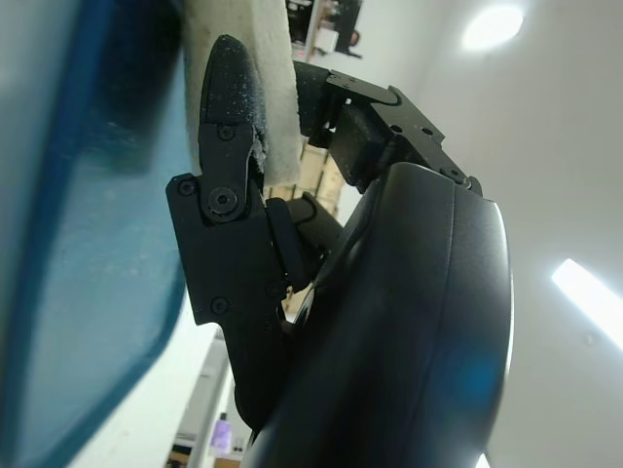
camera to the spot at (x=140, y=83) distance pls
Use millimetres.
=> 123 millimetres
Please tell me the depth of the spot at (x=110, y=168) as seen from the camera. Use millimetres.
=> 122 millimetres
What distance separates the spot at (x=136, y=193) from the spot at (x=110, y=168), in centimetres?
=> 2.8 centimetres
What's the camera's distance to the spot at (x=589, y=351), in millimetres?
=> 1920 millimetres
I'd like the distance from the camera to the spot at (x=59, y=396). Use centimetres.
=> 12.8 centimetres
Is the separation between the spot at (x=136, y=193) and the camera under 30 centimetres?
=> Yes
